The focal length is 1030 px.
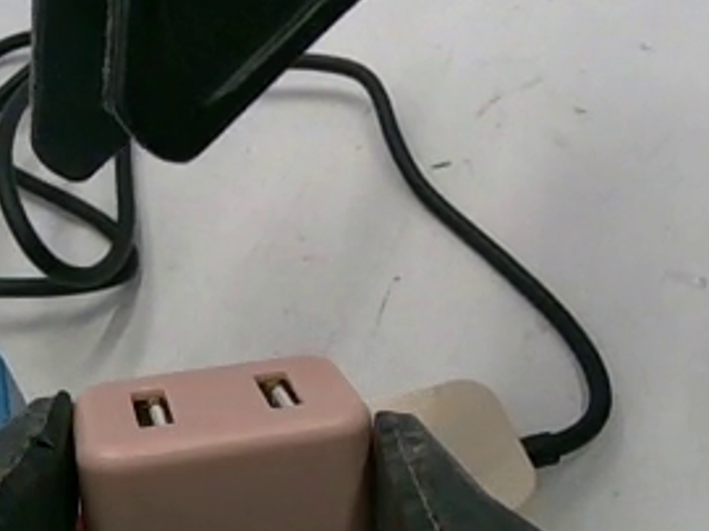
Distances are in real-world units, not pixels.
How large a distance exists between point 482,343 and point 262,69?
0.227m

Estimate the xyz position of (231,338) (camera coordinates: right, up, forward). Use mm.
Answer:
(-43, -26, 356)

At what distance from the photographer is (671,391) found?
33.3 centimetres

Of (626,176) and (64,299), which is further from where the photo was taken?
(626,176)

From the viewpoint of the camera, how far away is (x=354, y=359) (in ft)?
1.140

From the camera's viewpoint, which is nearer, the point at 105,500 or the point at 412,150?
the point at 105,500

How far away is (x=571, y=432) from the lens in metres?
0.311

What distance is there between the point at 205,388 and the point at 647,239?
269 millimetres

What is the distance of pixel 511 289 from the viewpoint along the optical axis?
14.40 inches

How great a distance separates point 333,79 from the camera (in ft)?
1.487

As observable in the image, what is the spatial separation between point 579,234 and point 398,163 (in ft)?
0.241

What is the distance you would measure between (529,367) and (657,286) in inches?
2.27

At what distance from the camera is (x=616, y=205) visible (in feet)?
1.284

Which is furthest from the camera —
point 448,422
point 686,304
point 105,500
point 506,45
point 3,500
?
point 506,45

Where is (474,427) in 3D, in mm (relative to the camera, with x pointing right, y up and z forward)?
(34, -46, 293)

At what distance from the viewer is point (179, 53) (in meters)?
0.132

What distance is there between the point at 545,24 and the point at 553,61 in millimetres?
27

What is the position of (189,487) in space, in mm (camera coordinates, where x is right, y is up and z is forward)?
(-21, -28, 129)

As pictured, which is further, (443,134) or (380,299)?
(443,134)

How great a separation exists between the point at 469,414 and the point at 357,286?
88 mm

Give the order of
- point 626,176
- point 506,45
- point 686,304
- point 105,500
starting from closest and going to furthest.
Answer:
point 105,500 < point 686,304 < point 626,176 < point 506,45

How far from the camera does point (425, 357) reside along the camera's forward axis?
347mm

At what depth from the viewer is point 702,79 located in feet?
1.438
